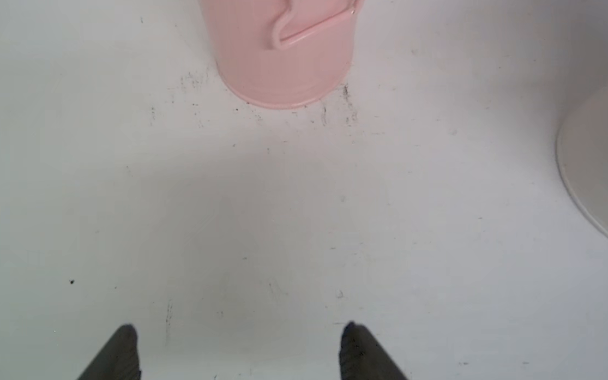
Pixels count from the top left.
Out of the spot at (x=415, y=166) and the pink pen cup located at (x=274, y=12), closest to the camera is the pink pen cup located at (x=274, y=12).
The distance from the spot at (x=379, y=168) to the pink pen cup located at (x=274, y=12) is 0.105 metres.
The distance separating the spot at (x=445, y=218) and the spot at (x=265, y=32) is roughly 0.129 metres.
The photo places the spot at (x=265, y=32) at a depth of 0.156 metres.
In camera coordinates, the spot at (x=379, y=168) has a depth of 0.216 metres.
